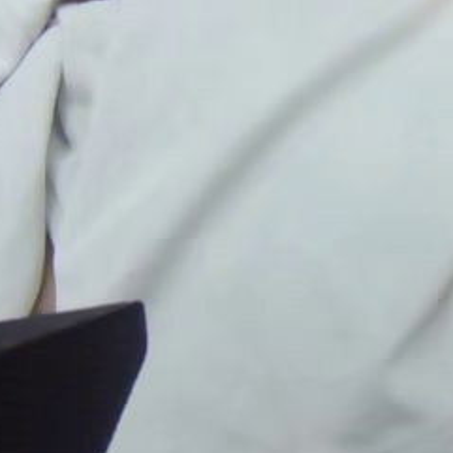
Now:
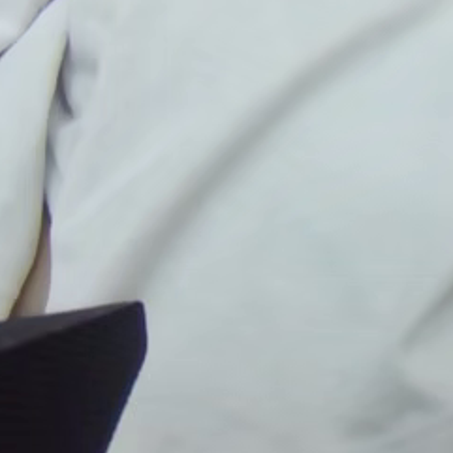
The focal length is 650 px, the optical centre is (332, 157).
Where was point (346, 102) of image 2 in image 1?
[331, 126]
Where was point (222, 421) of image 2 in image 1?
[221, 437]
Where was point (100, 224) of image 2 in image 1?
[99, 254]
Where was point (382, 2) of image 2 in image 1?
[365, 24]
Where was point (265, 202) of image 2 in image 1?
[256, 226]
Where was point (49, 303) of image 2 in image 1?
hidden
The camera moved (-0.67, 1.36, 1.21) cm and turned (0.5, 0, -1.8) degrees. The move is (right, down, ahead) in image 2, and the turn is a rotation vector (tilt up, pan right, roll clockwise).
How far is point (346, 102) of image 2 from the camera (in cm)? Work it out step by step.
Same point in image 1: (331, 126)
Lens distortion: small
Without the rotation = (331, 126) rotated by (-0.5, 0, 1.8) degrees = (332, 132)
Disparity in y = 132 - 102 = 30 px
Pixels from centre = 132 - 157 = -25 px
Depth = (focal length · move down - pixels from centre · move ahead) / disparity = (650 · 1.36 - (-25) · 1.21) / 30 = (884 - (-30.25)) / 30 = 914.25 / 30 = 30.5 cm
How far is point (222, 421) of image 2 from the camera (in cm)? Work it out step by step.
Same point in image 1: (221, 437)
Lens distortion: too large to triangulate
Depth ≈ 22.6 cm
